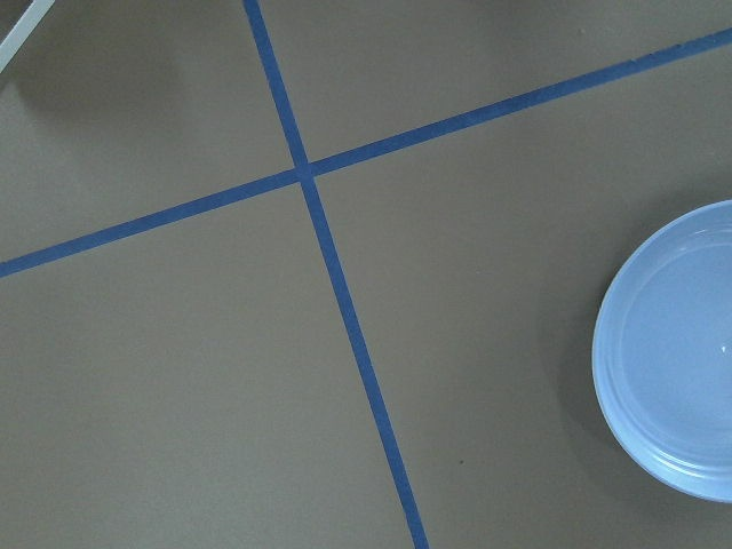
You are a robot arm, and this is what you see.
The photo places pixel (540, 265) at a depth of 362 mm.
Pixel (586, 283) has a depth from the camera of 362 mm.
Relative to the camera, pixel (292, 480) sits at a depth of 381 mm.
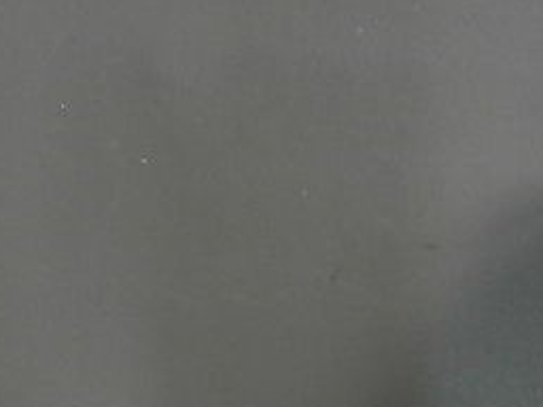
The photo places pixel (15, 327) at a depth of 344 mm.
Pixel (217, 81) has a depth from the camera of 319 mm.
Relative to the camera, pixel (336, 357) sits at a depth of 323 mm.
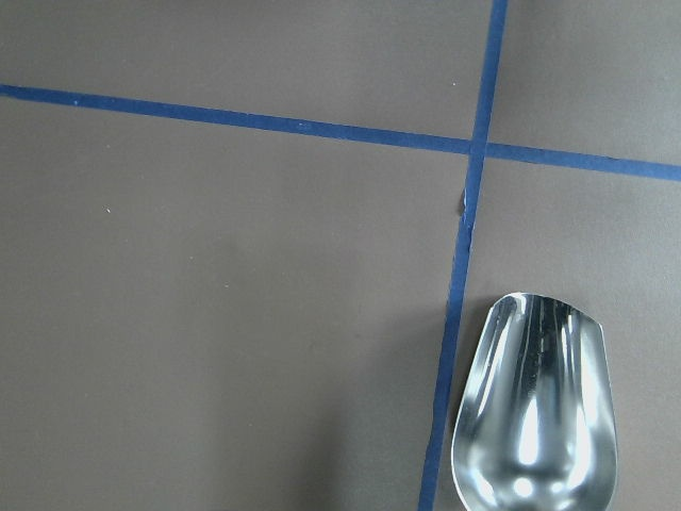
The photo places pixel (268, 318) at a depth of 343 mm.
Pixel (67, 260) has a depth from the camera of 354 mm.
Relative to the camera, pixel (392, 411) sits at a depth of 336 mm.
